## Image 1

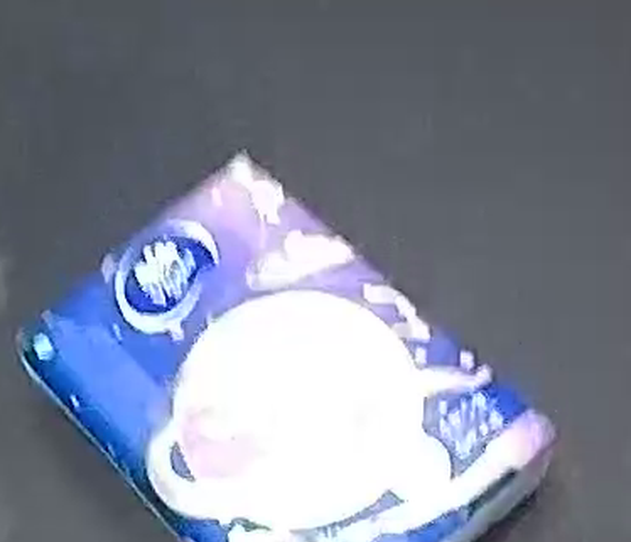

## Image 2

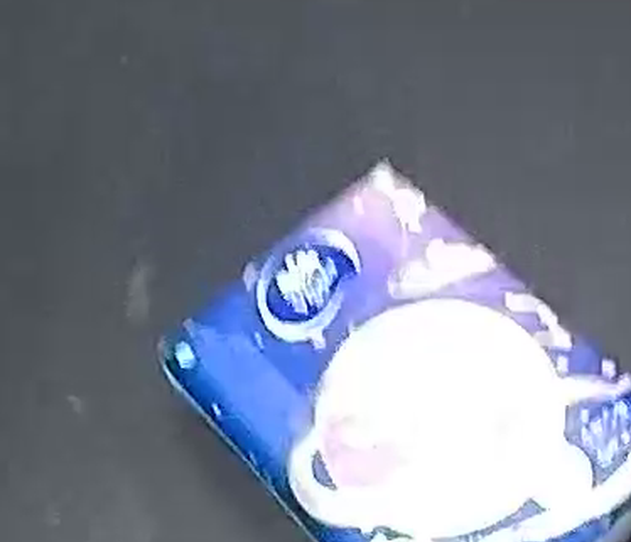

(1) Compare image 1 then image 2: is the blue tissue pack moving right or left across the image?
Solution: right
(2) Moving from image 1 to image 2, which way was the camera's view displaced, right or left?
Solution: left
